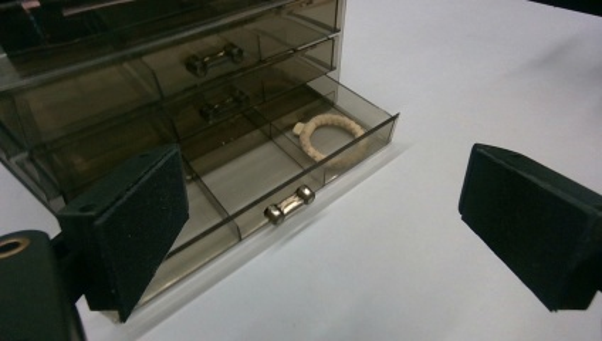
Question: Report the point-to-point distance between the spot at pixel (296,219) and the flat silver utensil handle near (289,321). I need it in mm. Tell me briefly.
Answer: I can't see the flat silver utensil handle here.

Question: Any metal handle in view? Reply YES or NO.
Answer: YES.

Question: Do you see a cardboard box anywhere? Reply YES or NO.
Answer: NO.

